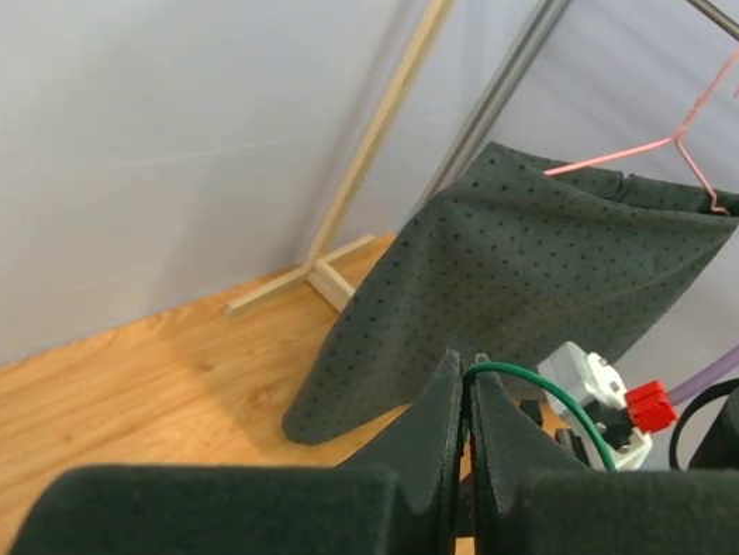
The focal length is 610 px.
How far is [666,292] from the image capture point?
2.249ft

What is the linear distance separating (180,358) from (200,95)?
1.012ft

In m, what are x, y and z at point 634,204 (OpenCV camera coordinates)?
(0.258, -0.071, 0.560)

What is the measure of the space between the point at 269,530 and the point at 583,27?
840 millimetres

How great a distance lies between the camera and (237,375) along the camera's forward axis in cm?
72.8

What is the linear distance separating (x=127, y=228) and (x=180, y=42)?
19.7 centimetres

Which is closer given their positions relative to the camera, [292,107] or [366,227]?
[292,107]

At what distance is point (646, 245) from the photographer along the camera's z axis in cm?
59.9

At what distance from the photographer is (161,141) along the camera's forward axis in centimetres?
55.1

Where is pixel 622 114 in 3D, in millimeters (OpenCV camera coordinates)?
(328, -212, 746)

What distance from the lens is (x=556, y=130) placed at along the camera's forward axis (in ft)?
2.675

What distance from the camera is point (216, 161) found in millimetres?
616

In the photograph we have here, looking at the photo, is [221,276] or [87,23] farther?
[221,276]

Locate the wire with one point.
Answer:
(552, 389)

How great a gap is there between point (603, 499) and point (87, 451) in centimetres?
66.3

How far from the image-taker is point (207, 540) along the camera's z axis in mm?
33

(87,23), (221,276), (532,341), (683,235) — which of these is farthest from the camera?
(221,276)

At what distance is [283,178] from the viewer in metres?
0.709
